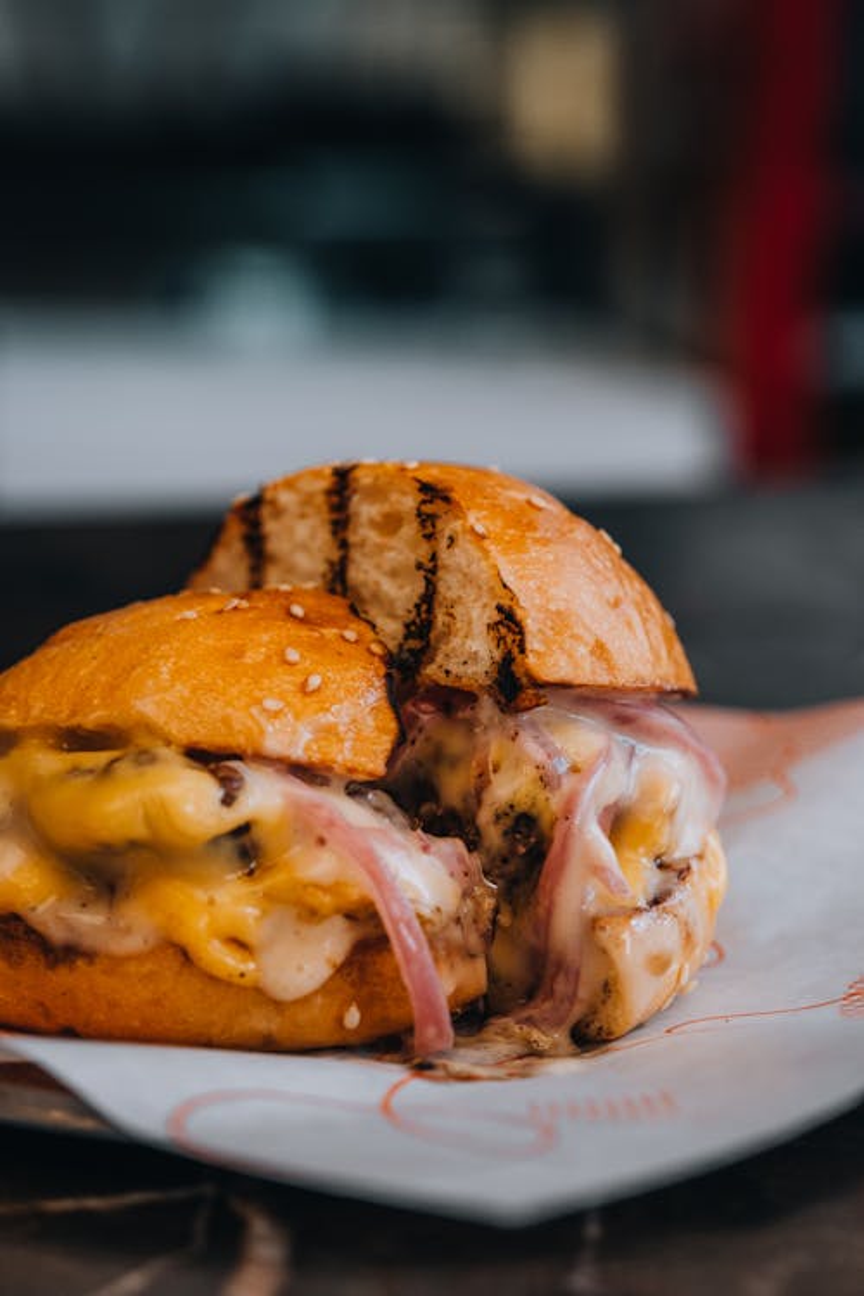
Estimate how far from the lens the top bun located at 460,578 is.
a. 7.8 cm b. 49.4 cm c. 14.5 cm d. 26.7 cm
b
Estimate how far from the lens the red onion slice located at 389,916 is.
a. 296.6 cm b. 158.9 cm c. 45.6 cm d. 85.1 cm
c
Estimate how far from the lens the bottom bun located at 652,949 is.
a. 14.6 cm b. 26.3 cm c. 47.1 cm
c
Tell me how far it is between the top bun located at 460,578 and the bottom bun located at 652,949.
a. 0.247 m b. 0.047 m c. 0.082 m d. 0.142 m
c
